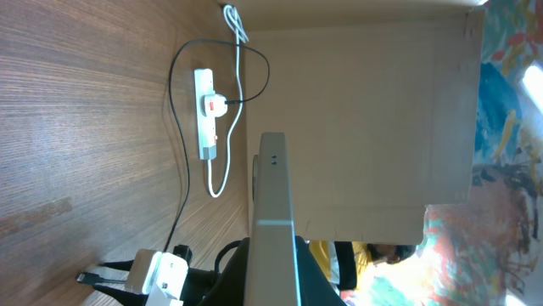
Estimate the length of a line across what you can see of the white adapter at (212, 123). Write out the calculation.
Physical size ≈ 20.4 cm
Edge pixels: (208, 69), (215, 157)
Size in the image = √((215 − 208)² + (157 − 69)²) = 88 px
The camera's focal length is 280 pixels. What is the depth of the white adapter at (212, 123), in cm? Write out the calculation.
Depth = focal length × physical size ÷ size in the image = 280 × 20.4 ÷ 88 = 64.9 cm
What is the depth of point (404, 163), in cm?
96.4
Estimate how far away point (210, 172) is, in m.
0.668
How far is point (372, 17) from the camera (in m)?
0.857
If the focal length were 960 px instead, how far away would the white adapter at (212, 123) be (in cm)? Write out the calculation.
Depth = focal length × physical size ÷ size in the image = 960 × 20.4 ÷ 88 = 222.5 cm
